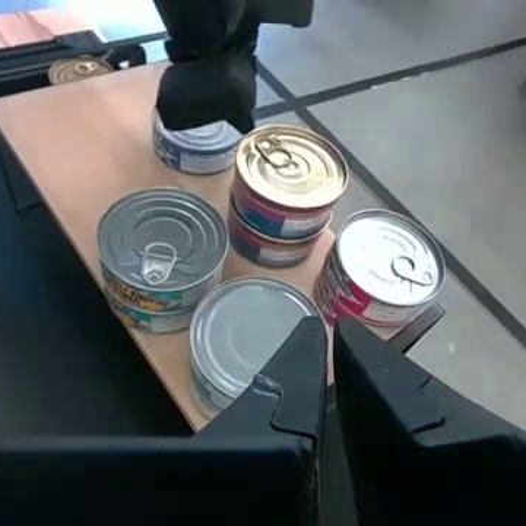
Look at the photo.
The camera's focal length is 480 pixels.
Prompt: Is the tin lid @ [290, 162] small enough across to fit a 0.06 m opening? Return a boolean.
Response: False

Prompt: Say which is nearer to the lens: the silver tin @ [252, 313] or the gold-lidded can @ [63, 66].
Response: For the silver tin @ [252, 313] versus the gold-lidded can @ [63, 66], closer to the camera is the silver tin.

